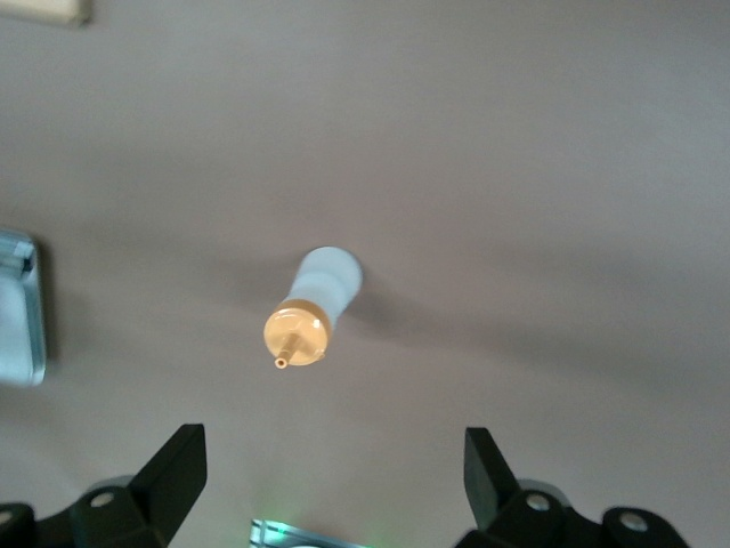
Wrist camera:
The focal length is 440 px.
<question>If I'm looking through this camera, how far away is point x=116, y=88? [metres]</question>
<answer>0.47 metres</answer>
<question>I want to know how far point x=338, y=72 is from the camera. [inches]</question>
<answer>17 inches</answer>
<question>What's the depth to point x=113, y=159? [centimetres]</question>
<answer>50 centimetres</answer>
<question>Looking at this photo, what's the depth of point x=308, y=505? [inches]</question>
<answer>25 inches</answer>
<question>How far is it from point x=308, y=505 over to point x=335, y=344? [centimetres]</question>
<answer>27 centimetres</answer>
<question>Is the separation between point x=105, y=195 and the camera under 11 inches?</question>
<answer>nope</answer>
